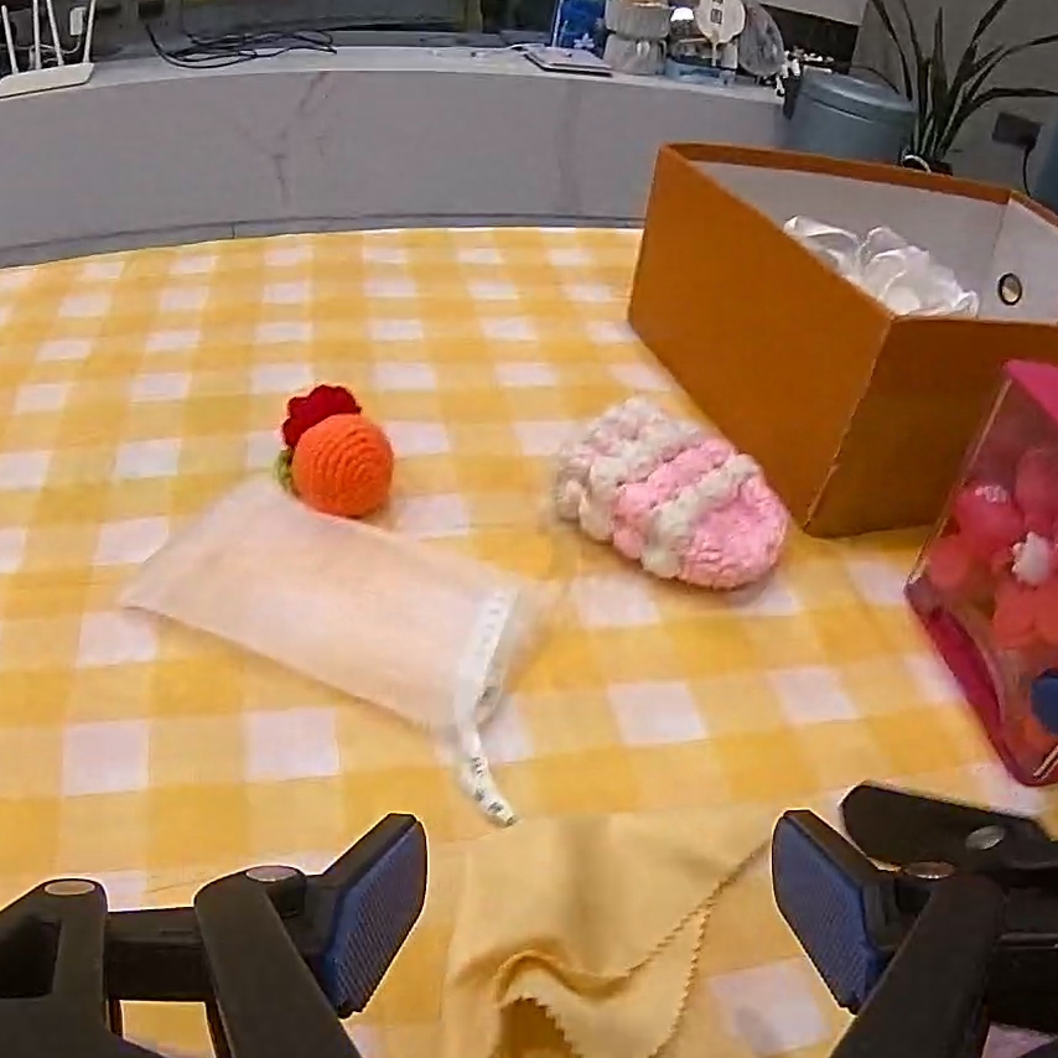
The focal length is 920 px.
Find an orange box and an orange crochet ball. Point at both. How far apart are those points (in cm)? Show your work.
Orange box: at (857, 408), depth ≈ 35.7 cm
Orange crochet ball: at (342, 463), depth ≈ 34.4 cm
Gap across the image ≈ 20.6 cm
Depth gap = 35.7 − 34.4 = 1.3 cm
Total distance = √(gap across the image² + depth gap²) = √(20.6² + 1.3²) = 20.6 cm
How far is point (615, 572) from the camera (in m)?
0.365
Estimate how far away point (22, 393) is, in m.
0.391
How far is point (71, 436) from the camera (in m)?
0.372
